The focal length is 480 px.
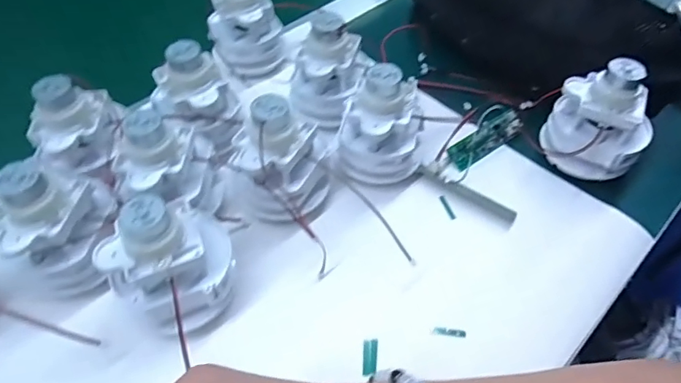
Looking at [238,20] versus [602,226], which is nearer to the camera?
[602,226]

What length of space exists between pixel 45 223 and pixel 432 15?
1.224 ft

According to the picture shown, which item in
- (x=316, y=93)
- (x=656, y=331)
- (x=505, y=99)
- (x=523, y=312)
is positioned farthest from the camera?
(x=656, y=331)

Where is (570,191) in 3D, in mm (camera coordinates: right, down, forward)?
(178, 0, 373)

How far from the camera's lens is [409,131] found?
1.176 ft

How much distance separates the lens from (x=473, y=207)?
36.4 centimetres

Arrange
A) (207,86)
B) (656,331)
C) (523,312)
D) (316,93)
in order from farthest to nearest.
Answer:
(656,331), (316,93), (207,86), (523,312)

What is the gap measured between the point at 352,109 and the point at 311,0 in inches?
39.13

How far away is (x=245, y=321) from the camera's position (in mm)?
302

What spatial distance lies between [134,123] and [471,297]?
0.241 m

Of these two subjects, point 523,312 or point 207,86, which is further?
point 207,86

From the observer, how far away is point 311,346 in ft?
0.970

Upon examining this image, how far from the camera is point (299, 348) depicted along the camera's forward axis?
29.4cm

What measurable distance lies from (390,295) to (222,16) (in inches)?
10.95

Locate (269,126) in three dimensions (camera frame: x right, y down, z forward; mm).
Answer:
(-45, -41, 304)

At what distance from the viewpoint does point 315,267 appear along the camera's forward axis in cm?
33.2

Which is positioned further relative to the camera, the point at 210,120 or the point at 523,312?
the point at 210,120

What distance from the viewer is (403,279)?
1.065 ft

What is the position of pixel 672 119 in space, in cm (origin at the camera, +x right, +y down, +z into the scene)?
(26.5, -5.7, 38.7)

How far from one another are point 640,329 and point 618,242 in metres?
0.308

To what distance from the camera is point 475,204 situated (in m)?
0.367

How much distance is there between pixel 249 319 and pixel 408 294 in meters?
0.104

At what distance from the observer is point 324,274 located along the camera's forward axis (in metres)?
0.327
